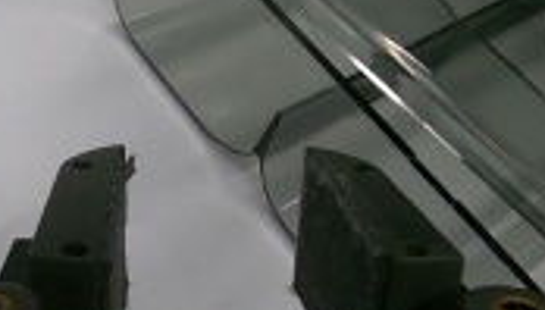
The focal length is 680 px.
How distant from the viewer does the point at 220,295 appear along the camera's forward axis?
0.143 m

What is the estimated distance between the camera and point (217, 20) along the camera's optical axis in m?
0.142

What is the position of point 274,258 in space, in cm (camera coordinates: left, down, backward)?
(0.0, 2.3, -15.2)

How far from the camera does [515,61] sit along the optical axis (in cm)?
21.0

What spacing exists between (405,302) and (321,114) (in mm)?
62

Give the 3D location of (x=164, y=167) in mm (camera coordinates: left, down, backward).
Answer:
(25, 3, -157)

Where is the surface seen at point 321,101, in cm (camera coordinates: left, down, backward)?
(-0.8, -1.0, -12.9)

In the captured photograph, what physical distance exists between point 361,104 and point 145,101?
0.066 m

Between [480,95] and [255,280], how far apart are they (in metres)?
0.074

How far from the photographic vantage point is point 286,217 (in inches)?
6.08

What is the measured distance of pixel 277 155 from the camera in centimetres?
14.7

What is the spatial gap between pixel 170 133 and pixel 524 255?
8.4 cm

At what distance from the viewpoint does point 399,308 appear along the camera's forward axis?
0.073m

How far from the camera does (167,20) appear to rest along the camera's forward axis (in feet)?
0.513

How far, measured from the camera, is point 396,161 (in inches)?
4.47

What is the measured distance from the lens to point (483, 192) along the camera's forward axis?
0.376 ft

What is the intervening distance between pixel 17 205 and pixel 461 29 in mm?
114

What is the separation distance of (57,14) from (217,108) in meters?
0.053
